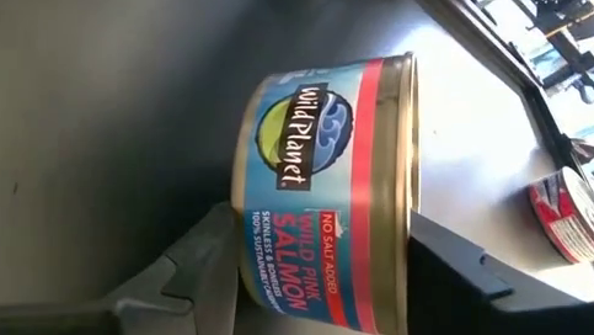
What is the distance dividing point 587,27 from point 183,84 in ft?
8.829

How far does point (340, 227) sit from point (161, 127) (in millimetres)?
90

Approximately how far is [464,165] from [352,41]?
0.437 ft

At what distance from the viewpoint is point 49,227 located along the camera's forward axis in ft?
0.358

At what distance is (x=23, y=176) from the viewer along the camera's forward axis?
0.110 meters

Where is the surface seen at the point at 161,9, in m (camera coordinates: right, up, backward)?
(-0.062, 0.072, -0.178)

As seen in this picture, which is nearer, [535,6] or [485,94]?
[485,94]

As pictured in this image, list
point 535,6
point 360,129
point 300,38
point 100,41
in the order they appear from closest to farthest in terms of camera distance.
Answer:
point 360,129
point 100,41
point 300,38
point 535,6

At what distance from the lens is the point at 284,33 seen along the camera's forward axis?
9.36 inches

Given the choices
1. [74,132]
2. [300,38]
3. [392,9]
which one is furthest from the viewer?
[392,9]

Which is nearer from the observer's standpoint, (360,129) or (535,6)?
(360,129)

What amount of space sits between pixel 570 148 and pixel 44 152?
60.0cm

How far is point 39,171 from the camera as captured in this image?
0.113m

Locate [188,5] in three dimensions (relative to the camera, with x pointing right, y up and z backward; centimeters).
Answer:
(-5.3, 8.0, -19.2)

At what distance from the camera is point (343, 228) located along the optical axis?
0.289 feet

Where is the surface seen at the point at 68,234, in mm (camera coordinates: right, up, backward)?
(-65, -19, -111)

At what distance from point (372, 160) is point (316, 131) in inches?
0.59

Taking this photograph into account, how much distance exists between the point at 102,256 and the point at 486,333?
100 mm

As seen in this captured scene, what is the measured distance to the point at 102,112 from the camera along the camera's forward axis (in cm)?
13.5

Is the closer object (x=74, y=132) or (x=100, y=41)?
(x=74, y=132)

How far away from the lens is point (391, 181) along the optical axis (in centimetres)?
8.6

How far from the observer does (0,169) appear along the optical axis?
0.351 feet

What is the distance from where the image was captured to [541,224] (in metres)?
0.374
